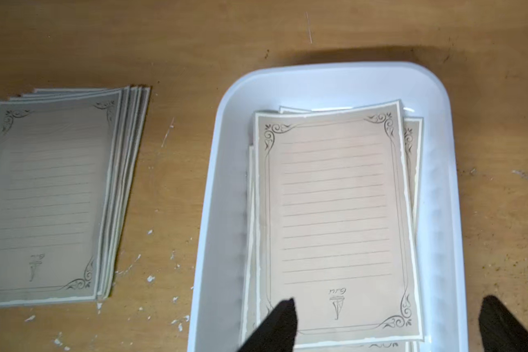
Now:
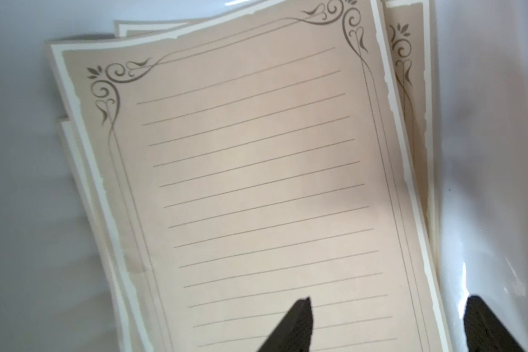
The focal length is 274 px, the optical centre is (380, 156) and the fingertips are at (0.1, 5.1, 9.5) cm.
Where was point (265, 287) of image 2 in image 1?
[326, 242]
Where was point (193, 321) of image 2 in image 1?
[283, 257]
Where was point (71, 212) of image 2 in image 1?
[241, 188]
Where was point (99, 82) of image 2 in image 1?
[268, 131]
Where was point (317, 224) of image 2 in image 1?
[358, 212]
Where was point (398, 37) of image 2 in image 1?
[407, 133]
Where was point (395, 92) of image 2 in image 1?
[403, 156]
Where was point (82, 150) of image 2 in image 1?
[254, 160]
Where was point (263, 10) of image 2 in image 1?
[349, 112]
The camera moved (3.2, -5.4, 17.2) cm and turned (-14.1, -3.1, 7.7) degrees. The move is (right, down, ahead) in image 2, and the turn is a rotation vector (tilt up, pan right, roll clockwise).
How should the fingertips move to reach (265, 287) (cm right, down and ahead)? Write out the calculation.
Same point in image 1: (326, 242)
Lens distortion: small
Corrected for the turn = (326, 242) rotated by (14.1, 3.1, -7.7) degrees = (350, 177)
Disparity in y = 177 - 287 = -110 px
Pixels from centre = 177 - 156 = 21 px
Depth = (focal length * move down - pixels from centre * move ahead) / disparity = (274 * (-5.4) - 21 * 17.2) / (-110) = (-1479.6 - 361.2) / (-110) = -1840.8 / (-110) = 16.7 cm
Right of the camera ~ -7.0 cm
Down from the camera ~ 7.5 cm
From the fingertips = (right, down, depth) - fingertips = (-7.0, 7.5, 16.7) - (0.1, 5.1, 9.5) = (-7.1, 2.4, 7.2) cm
Between the fingers? no
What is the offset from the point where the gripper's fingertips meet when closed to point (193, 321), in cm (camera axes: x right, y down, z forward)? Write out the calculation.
Same point in image 1: (283, 257)
Lens distortion: small
Corrected for the turn = (283, 257) rotated by (14.1, 3.1, -7.7) degrees = (314, 195)
Disparity in y = 195 - 321 = -126 px
Pixels from centre = 195 - 156 = 39 px
Depth = (focal length * move down - pixels from centre * move ahead) / disparity = (274 * (-5.4) - 39 * 17.2) / (-126) = (-1479.6 - 670.8) / (-126) = -2150.4 / (-126) = 17.1 cm
Right of the camera ~ -11.7 cm
Down from the camera ~ 9.6 cm
From the fingertips = (right, down, depth) - fingertips = (-11.7, 9.6, 17.1) - (0.1, 5.1, 9.5) = (-11.8, 4.5, 7.6) cm
Between the fingers? no
